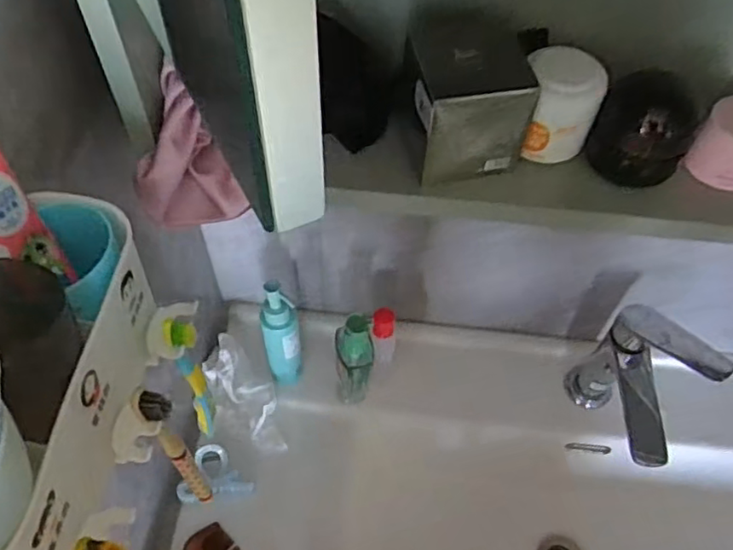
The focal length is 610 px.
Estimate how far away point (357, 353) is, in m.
0.638
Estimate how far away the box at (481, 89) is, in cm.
40.7
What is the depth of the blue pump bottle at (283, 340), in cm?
65.7
